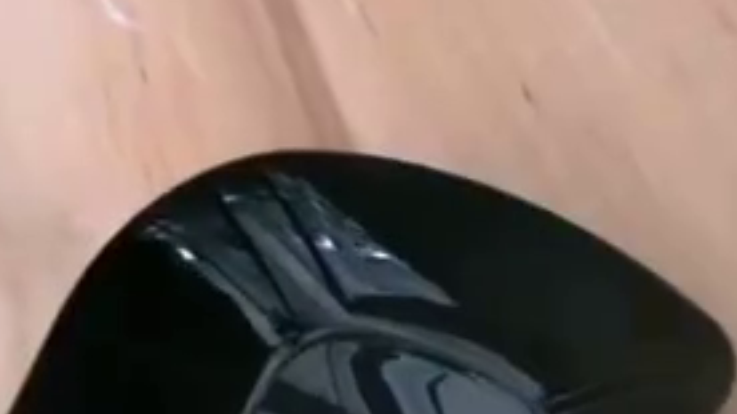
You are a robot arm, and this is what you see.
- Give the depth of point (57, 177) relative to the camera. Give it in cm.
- Estimated at 17 cm.
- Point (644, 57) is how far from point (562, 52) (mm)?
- Just about 14 mm.
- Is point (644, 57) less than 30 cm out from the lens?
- yes
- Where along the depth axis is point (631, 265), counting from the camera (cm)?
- I'd say 11 cm.
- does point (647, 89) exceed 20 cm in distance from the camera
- no
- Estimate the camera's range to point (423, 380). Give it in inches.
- Approximately 4 in.
